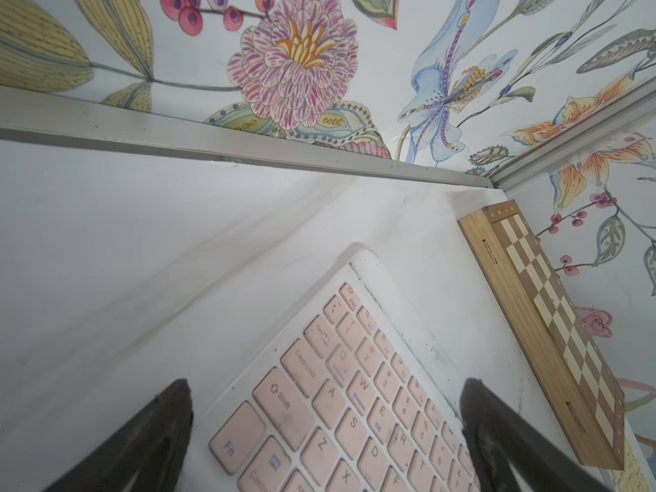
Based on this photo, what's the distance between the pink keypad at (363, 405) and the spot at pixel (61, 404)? 0.119m
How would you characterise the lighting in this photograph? Soft and rather dim.
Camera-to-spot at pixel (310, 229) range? 0.169m
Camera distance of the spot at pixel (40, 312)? 0.087m
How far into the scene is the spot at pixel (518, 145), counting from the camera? 0.439m
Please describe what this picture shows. A keyboard and a wooden box with a chequered top rest on a white surface beside a wall decorated with colourful botanical illustrations, with two dark gripper fingers at the lower edge.
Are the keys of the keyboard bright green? No, they are pale pink.
